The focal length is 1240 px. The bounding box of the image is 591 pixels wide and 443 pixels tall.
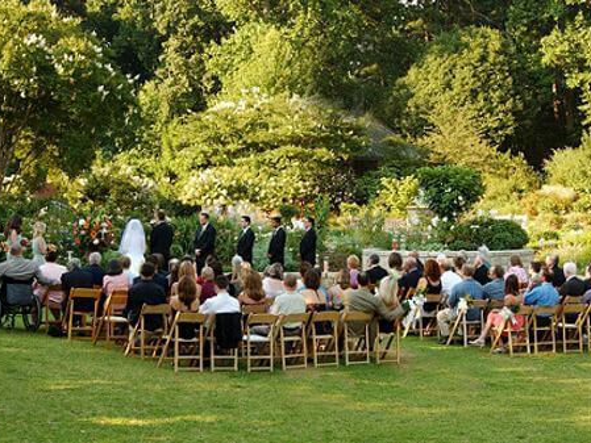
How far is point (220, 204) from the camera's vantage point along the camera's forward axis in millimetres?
34066

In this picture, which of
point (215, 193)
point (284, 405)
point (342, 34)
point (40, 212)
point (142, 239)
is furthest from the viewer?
point (342, 34)

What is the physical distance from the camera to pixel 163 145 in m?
38.8

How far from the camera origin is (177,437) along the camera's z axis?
1003 centimetres

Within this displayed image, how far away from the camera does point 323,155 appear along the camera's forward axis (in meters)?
37.0

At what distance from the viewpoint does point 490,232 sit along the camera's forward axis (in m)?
24.6

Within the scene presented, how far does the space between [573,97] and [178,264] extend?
3861cm

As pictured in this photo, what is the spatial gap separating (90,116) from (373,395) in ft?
59.1

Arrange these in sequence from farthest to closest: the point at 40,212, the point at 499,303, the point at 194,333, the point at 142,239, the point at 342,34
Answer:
the point at 342,34
the point at 40,212
the point at 142,239
the point at 499,303
the point at 194,333

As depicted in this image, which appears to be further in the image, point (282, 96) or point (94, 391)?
point (282, 96)

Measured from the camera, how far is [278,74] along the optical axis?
4369cm

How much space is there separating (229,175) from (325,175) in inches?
160

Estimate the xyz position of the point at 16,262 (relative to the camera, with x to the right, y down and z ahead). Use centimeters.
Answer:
(-347, 51, 1544)

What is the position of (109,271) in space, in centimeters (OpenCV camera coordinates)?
(-228, 61, 1525)

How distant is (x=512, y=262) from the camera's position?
57.4 ft

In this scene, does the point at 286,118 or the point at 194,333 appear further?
the point at 286,118

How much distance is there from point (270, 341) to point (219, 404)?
2.20 m

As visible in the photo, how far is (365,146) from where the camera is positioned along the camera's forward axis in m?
40.1

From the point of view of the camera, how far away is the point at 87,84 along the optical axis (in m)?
28.6

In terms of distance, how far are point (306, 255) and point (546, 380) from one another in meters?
8.28

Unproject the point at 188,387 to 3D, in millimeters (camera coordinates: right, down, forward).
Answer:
(-1065, 1656, 12408)

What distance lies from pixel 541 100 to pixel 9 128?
25839mm

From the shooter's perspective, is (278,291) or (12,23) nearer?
(278,291)
